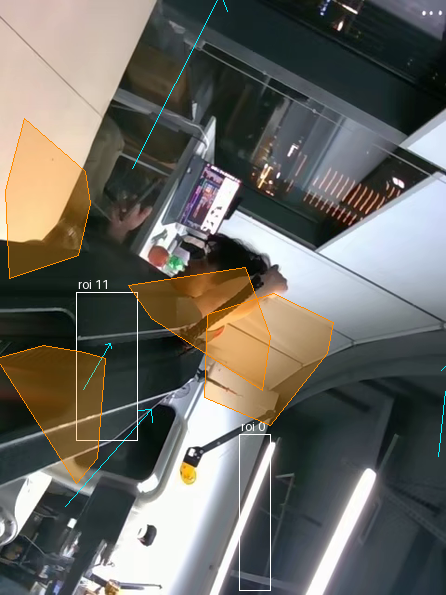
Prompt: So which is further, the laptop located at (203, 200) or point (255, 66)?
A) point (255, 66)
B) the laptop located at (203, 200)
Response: B) the laptop located at (203, 200)

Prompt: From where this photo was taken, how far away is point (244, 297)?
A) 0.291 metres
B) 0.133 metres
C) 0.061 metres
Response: B) 0.133 metres

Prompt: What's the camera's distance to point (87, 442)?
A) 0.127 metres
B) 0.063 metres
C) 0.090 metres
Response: B) 0.063 metres

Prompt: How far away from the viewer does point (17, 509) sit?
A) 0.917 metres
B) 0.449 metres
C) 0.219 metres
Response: C) 0.219 metres

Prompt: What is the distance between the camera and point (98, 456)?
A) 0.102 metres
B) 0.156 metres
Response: B) 0.156 metres

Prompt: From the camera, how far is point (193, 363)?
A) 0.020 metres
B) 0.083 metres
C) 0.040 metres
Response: B) 0.083 metres

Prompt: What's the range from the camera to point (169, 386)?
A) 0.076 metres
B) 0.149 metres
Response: A) 0.076 metres

